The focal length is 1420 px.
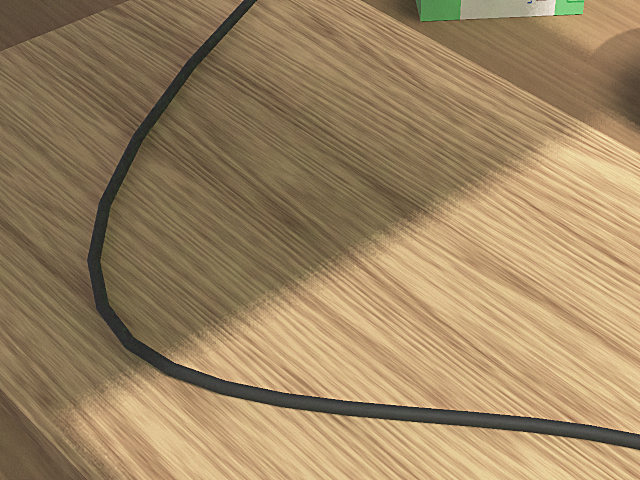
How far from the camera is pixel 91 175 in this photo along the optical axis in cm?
51.5

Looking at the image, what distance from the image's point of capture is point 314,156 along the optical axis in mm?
522

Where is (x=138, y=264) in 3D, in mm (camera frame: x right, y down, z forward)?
(-61, 8, 475)

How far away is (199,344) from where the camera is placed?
0.44 metres

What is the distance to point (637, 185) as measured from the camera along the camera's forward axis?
0.51 m

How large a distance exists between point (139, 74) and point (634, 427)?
0.26m

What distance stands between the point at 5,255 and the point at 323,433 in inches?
5.38

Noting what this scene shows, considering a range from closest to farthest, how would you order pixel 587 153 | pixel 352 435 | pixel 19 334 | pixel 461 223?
pixel 352 435 < pixel 19 334 < pixel 461 223 < pixel 587 153

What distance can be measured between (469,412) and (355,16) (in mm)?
241

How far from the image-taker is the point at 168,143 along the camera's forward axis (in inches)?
20.89

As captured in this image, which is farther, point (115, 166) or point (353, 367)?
point (115, 166)

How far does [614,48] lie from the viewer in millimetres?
596

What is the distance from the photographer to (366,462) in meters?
0.40

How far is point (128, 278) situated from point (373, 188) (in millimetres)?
96

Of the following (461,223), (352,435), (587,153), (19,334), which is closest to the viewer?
(352,435)

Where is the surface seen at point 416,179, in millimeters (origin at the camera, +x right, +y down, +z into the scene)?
(35, -22, 510)

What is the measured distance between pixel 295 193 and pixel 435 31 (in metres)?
0.14

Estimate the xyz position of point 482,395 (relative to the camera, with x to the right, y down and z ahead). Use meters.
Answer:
(0.049, 0.047, 0.424)

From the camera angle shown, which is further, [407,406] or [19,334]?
[19,334]

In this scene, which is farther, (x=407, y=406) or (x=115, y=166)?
(x=115, y=166)

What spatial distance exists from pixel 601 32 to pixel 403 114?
4.59 inches

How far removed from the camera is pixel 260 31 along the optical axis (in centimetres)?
59.4

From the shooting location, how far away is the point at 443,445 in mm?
408
